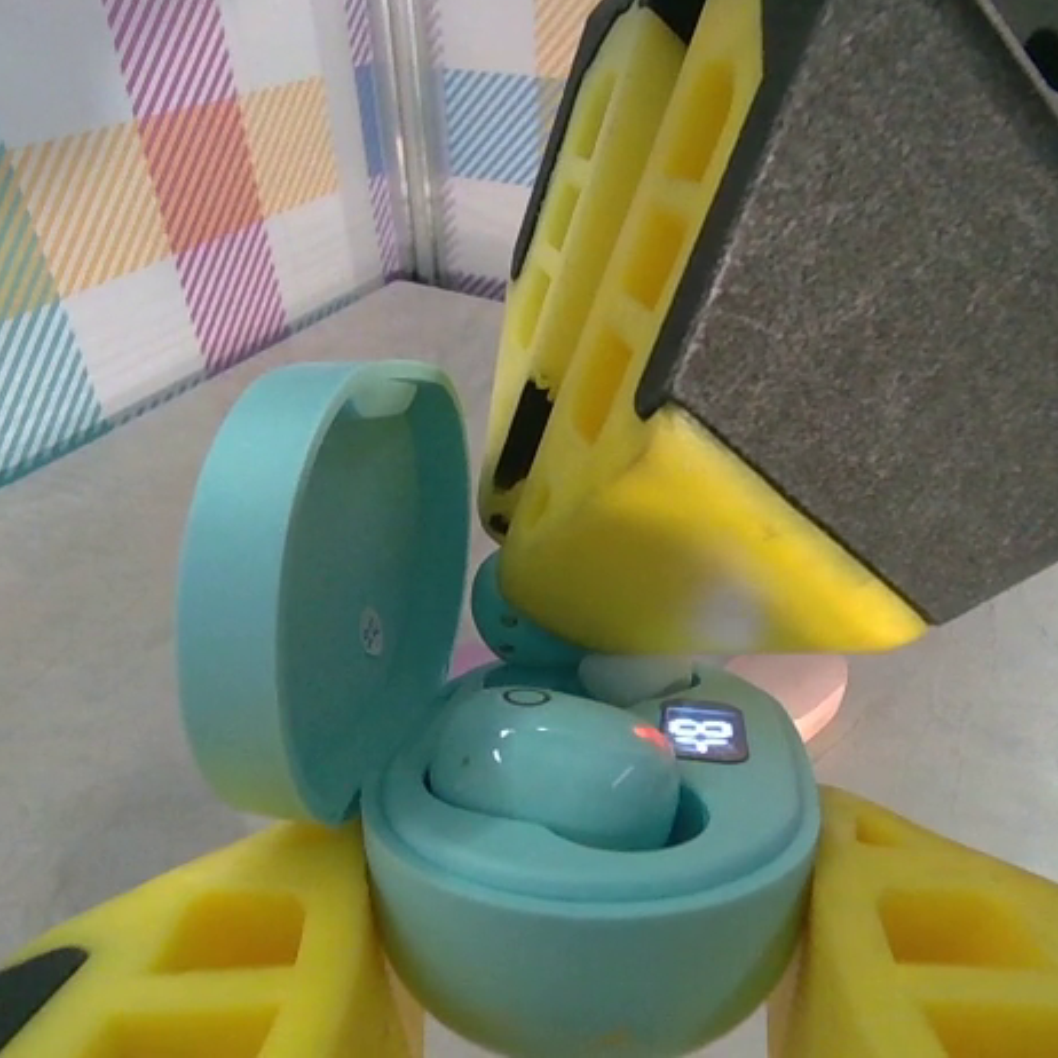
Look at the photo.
From the lid @ (321, 575), the spot where the teal charging case @ (546, 944) is lies, in the camera's frame, 0.02 metres to the right, 0.02 metres down and 0.02 metres back.
In the image, the seated earbud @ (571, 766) is, relative to the lid, on the right.
the on-screen vertical direction for getting the lid to the seated earbud is down
